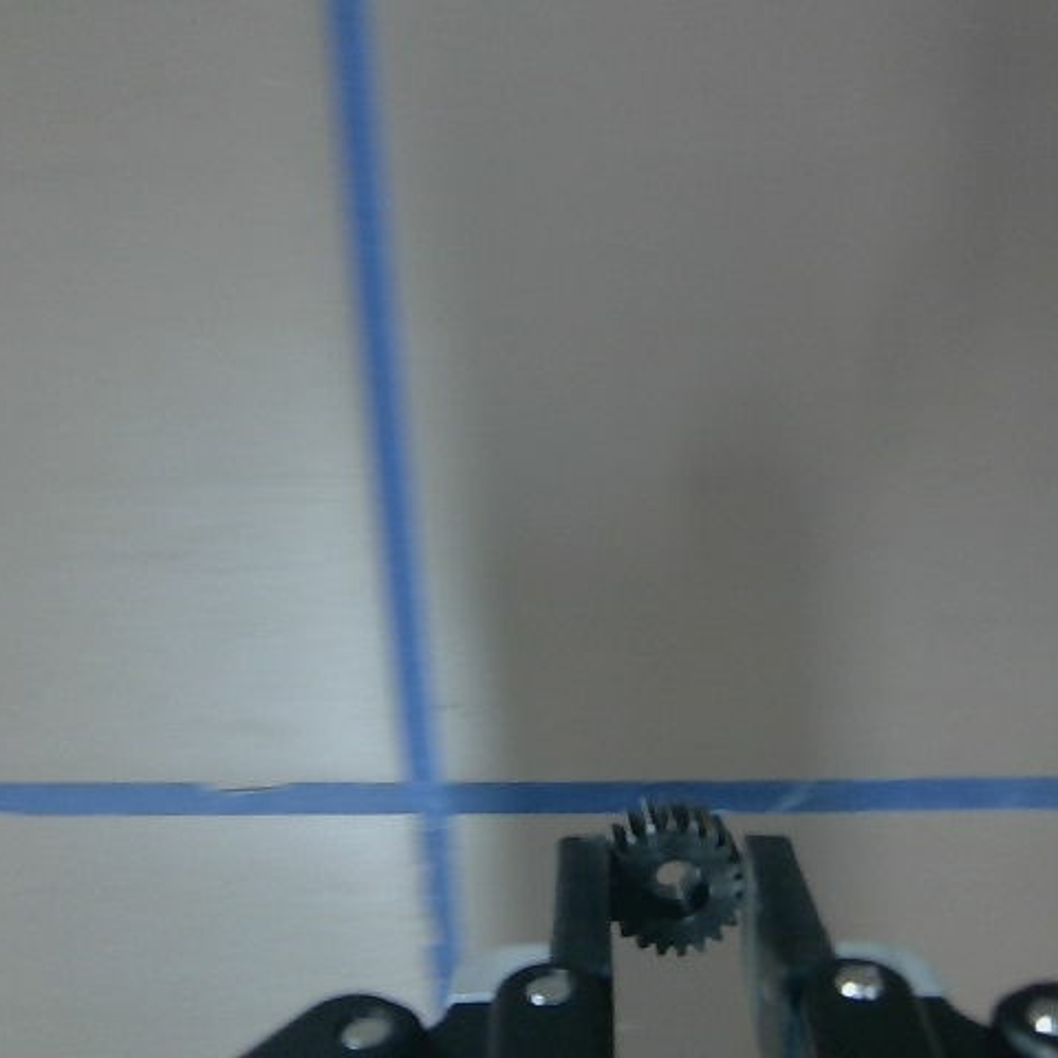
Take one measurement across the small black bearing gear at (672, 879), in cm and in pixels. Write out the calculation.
Actual size ≈ 1.9 cm
Edges: (613, 879), (743, 879)
Size in pixels = 743 - 613 = 130 px
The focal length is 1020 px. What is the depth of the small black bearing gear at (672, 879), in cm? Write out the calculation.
Depth = focal length · actual size / size in pixels = 1020 · 1.9 / 130 = 14.9 cm
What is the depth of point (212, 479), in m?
0.279
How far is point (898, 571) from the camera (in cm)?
27.8
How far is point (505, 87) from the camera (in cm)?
25.7
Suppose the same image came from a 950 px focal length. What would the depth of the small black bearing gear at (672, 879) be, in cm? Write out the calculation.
Depth = focal length · actual size / size in pixels = 950 · 1.9 / 130 = 13.9 cm
